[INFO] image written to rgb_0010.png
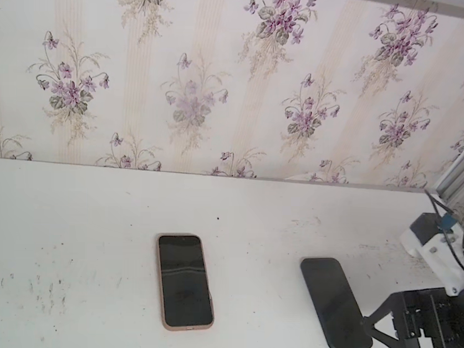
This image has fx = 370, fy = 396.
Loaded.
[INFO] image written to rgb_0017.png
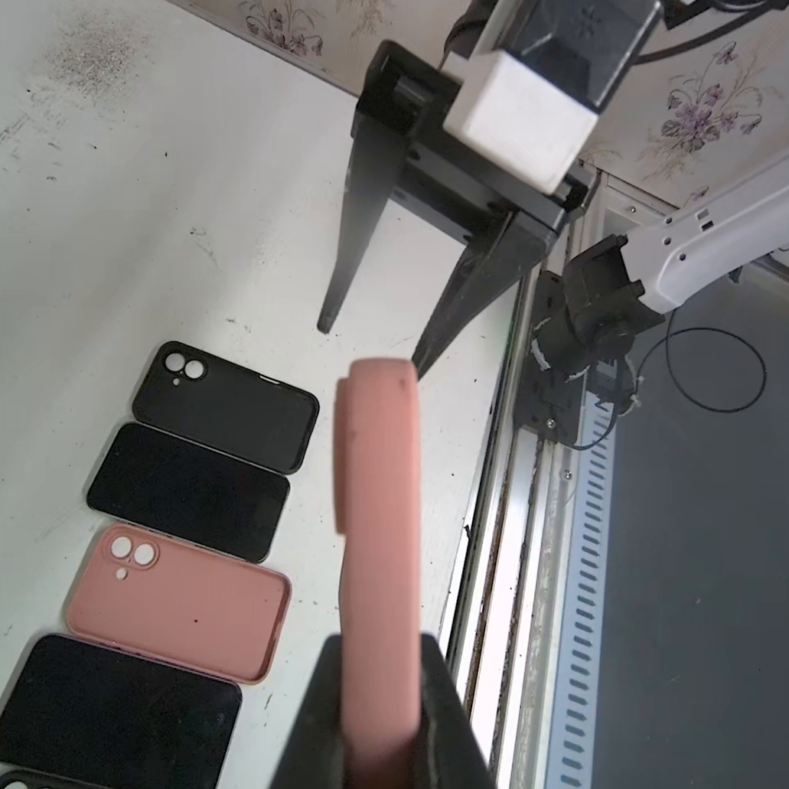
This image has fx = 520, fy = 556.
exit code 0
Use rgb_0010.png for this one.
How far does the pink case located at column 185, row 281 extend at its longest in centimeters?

14.3

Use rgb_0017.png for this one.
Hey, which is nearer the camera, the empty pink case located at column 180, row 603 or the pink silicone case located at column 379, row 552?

pink silicone case

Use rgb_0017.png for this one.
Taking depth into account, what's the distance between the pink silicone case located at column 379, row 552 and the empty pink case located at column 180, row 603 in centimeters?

38.0

